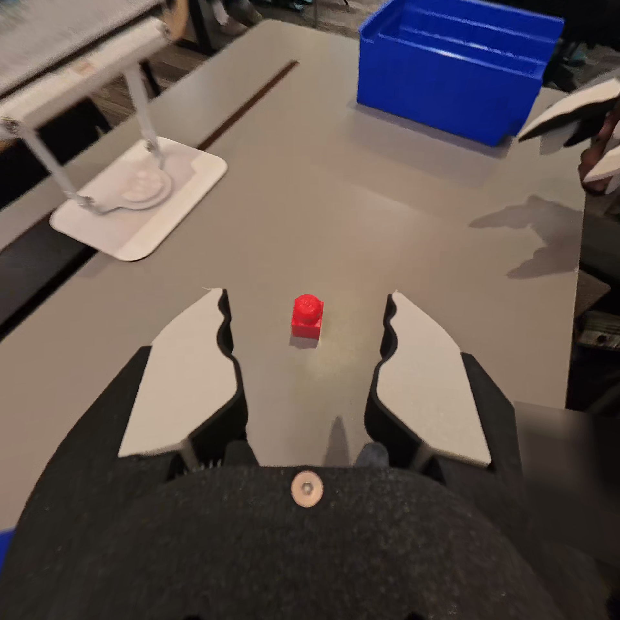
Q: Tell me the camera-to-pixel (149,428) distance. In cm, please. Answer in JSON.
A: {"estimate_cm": 6.3}
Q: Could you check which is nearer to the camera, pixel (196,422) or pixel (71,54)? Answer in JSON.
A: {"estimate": "pixel (196,422)"}
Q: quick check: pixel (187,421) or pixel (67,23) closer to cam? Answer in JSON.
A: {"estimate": "pixel (187,421)"}
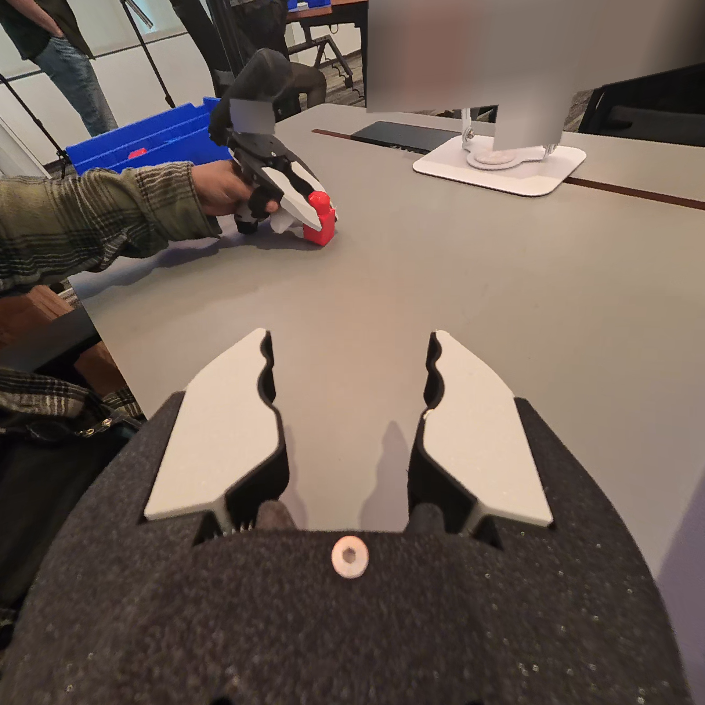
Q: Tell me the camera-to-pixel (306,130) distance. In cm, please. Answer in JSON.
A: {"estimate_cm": 71.6}
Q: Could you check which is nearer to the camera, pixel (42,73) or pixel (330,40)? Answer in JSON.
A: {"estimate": "pixel (42,73)"}
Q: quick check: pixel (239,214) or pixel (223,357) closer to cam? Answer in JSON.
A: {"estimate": "pixel (223,357)"}
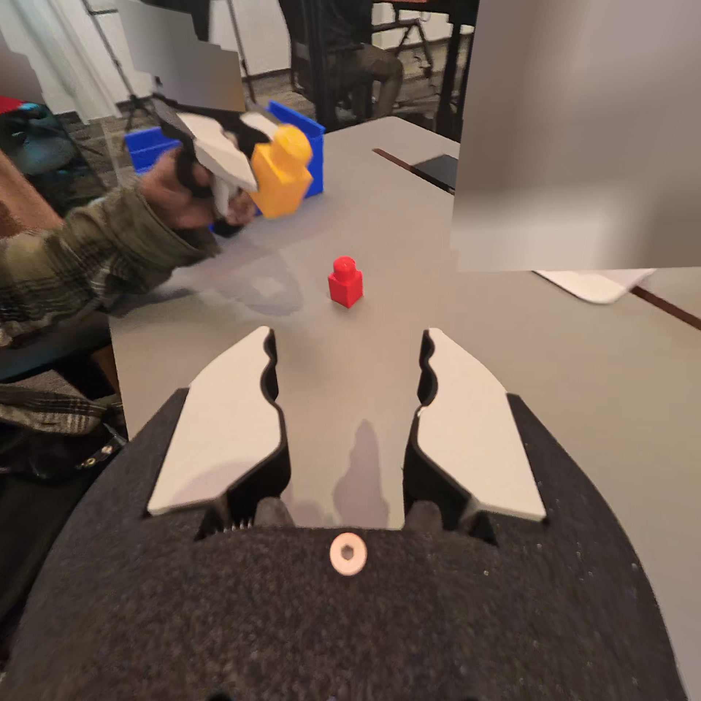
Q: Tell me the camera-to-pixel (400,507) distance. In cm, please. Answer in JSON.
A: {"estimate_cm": 24.2}
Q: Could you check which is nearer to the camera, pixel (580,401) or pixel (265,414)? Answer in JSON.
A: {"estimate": "pixel (265,414)"}
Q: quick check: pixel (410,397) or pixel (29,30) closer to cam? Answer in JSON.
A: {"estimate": "pixel (410,397)"}
